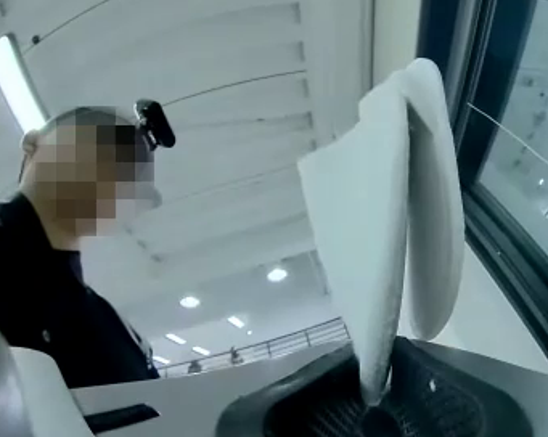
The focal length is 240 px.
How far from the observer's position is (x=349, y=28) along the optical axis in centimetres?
104.2

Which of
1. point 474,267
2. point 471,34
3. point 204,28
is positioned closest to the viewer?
point 471,34

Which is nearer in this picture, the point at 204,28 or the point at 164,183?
the point at 204,28

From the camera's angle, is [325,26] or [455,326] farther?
[325,26]

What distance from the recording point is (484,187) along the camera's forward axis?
0.73 metres

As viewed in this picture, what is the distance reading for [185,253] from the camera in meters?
2.71

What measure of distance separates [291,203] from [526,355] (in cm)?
215.3

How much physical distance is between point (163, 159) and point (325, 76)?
1337mm

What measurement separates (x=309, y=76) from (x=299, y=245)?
1.49 m

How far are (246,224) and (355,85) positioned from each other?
166.1 centimetres

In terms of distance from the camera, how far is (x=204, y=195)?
2.22m

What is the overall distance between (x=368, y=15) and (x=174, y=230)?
2.31m

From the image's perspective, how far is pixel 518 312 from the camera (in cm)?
46.8

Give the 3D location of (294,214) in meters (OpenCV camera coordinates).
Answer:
(0.206, -0.041, 2.507)

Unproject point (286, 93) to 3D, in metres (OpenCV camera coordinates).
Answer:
(0.044, -0.861, 1.638)

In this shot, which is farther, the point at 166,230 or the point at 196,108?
the point at 166,230

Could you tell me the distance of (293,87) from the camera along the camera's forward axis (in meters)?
1.61

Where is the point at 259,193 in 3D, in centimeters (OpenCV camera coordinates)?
(-13.2, -22.1, 227.1)

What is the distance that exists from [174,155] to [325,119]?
1.15m

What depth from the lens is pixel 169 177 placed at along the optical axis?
6.731ft

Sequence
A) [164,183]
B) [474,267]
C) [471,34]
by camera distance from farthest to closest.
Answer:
1. [164,183]
2. [474,267]
3. [471,34]

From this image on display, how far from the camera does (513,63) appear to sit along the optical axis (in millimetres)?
410

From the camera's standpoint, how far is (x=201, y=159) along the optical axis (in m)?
1.97
